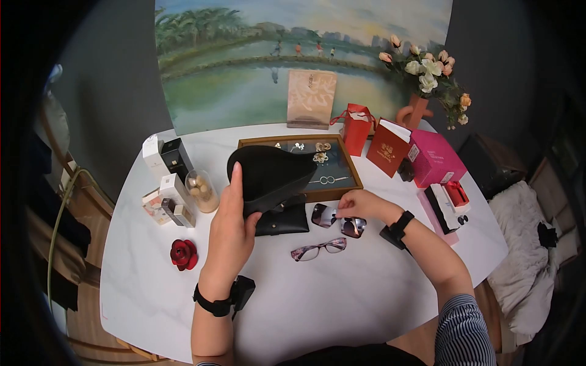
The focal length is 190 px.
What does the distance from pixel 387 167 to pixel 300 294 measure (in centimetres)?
47.4

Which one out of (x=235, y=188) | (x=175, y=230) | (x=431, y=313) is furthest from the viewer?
(x=175, y=230)

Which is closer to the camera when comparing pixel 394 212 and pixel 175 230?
pixel 394 212

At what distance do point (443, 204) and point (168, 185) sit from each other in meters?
0.752

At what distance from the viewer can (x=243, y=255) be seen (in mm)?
236

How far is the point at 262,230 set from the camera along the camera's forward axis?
42.4 cm

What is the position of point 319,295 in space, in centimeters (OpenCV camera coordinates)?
(2.1, 21.6, 35.7)

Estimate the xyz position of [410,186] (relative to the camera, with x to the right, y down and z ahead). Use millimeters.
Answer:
(351, -26, 585)

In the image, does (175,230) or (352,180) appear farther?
(352,180)

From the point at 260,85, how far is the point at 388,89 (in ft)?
1.684

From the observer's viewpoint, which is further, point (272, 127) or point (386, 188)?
point (272, 127)

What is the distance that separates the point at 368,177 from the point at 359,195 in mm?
196

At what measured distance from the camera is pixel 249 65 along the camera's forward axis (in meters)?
0.521

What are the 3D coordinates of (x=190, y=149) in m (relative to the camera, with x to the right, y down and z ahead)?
(-0.457, -0.170, 0.606)

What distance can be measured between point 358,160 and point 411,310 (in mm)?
494

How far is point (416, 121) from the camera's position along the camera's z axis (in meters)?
0.645

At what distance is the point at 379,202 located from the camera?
383mm

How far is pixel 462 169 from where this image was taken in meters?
0.534

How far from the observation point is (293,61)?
0.542 metres

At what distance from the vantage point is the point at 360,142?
1.954 feet

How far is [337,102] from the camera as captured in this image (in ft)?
2.343

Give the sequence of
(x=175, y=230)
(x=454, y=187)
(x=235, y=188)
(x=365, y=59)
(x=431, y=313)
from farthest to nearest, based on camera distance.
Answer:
(x=365, y=59), (x=454, y=187), (x=175, y=230), (x=431, y=313), (x=235, y=188)

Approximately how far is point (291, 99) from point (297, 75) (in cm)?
9.5
